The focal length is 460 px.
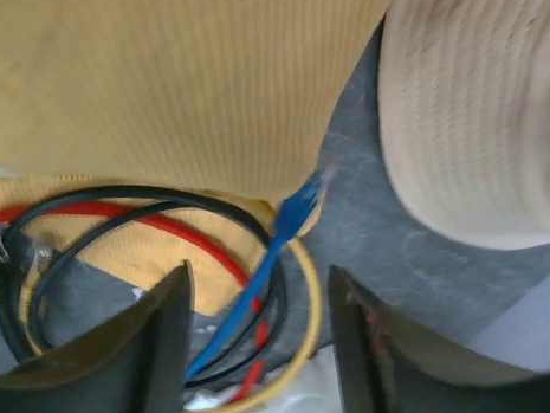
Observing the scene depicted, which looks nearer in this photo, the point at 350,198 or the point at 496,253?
the point at 350,198

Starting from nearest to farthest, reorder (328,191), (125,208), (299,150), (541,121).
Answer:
1. (299,150)
2. (541,121)
3. (125,208)
4. (328,191)

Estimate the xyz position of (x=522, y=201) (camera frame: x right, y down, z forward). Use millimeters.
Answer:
(107, -2, 201)

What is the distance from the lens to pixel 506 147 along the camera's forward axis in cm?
18.3

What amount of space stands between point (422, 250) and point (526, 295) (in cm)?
11.2

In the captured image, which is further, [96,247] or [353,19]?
[96,247]

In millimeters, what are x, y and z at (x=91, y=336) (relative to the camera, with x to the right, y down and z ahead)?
(-35, 25, 88)

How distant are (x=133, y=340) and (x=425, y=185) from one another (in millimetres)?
175

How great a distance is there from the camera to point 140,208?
0.647ft

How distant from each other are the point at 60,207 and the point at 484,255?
0.24m

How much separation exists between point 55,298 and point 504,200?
215 mm

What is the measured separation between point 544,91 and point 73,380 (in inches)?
6.59

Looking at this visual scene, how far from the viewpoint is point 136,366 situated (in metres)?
0.08

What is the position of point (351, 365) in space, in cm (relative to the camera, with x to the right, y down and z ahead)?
(1.8, 3.7, 10.8)

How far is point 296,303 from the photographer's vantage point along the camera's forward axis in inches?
10.53

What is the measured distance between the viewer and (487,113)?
0.590 feet

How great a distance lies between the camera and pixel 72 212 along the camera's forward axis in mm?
193

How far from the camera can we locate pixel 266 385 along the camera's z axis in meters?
0.29

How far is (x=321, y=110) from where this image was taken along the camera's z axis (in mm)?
129

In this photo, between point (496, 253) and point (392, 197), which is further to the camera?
point (496, 253)

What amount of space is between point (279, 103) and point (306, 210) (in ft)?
0.33

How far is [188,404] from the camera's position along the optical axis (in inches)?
11.18

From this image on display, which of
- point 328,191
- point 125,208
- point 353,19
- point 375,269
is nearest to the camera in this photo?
point 353,19
